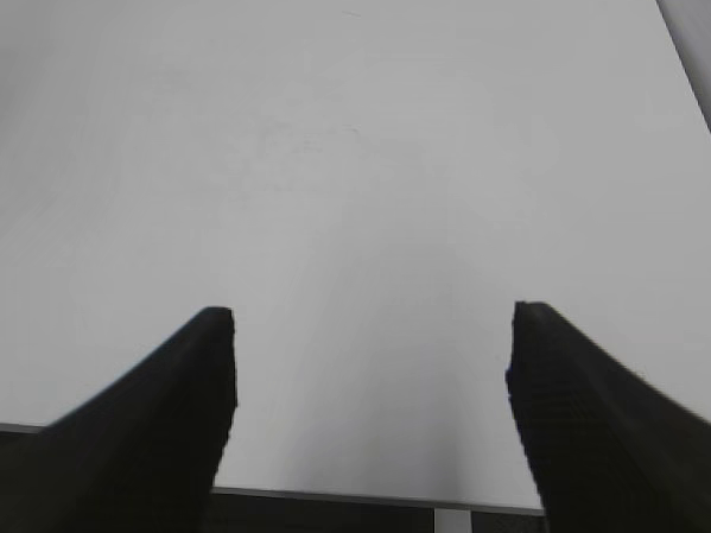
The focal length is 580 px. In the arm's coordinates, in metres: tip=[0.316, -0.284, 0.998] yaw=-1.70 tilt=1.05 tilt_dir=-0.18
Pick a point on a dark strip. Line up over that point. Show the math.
Dark strip: at (357, 515)
Going straight down, the gripper lands at: (331, 530)
Gap right in the image ≈ 0.015 m
Gap up in the image ≈ 0.010 m
Image right, in the arm's axes = (cos(yaw), sin(yaw)) = (cos(-1.70), sin(-1.70)) = (-0.129, -0.992)
Image up, in the arm's axes = (-sin(yaw), cos(yaw)) = (0.992, -0.129)
Move = gap right * image right + gap up * image up = 0.015 * (-0.129, -0.992) + 0.010 * (0.992, -0.129) = (0.008, -0.016) m
Target = tip + move = (0.316, -0.284) + (0.008, -0.016) = (0.324, -0.300) m
Length of the move = sqrt(0.008^2 + (-0.016)^2) = 0.018 m
Already lined up (within 0.02 m)? 0.018 < 0.02, so yes
